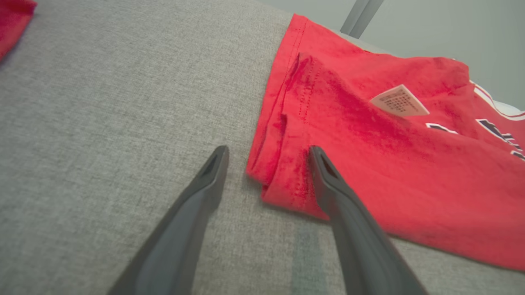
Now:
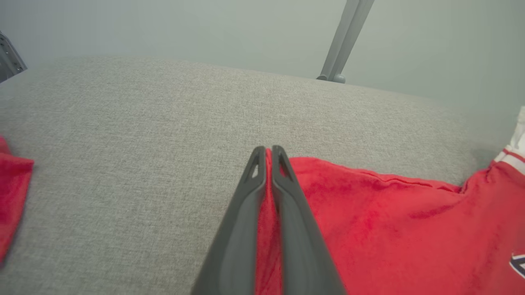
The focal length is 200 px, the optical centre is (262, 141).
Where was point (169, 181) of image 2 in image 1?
[176, 51]
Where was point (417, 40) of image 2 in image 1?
[434, 26]
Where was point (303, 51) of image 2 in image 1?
[320, 15]
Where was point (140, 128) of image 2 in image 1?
[151, 9]
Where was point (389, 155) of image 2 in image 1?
hidden
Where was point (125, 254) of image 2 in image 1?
[122, 93]
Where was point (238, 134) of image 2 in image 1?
[252, 37]
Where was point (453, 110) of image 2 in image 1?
hidden
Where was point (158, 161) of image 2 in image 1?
[167, 35]
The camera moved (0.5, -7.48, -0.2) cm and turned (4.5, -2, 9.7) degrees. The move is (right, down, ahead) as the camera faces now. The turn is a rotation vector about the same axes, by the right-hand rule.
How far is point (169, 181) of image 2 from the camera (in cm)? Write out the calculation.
Match in image 1: (176, 51)
Lens distortion: small
Without the rotation = (176, 51) rotated by (-4.5, 2, -9.7) degrees = (174, 85)
Shift in y = 85 - 181 = -96 px
Pixels from centre = 85 - 141 = -56 px
Depth = (focal length * move down - pixels from centre * move ahead) / shift = (200 * (-7.48) - (-56) * (-0.2)) / (-96) = (-1496 - 11.2) / (-96) = -1507.2 / (-96) = 15.7 cm
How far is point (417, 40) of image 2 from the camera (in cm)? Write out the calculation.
Match in image 1: (434, 26)
Lens distortion: too large to triangulate
Depth by eye ~ 54.7 cm
